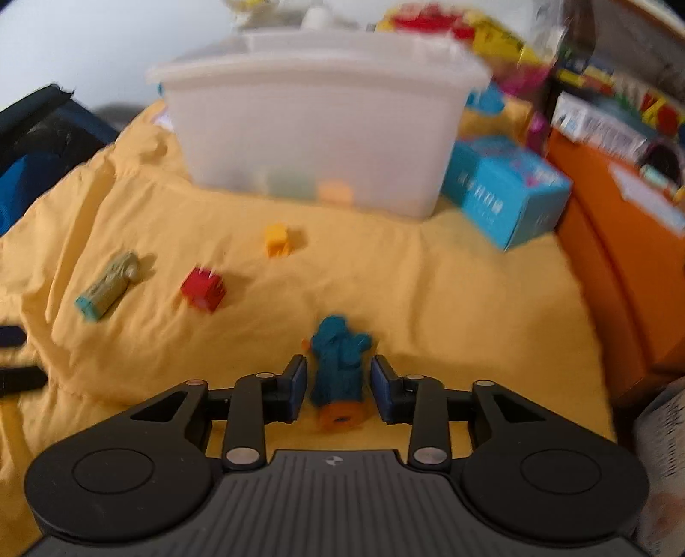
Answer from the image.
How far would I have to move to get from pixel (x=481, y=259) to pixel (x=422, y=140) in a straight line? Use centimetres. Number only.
10.3
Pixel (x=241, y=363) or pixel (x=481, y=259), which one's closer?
pixel (x=241, y=363)
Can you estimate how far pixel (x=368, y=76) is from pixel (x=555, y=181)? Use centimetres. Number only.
18.9
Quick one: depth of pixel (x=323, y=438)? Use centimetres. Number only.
14.4
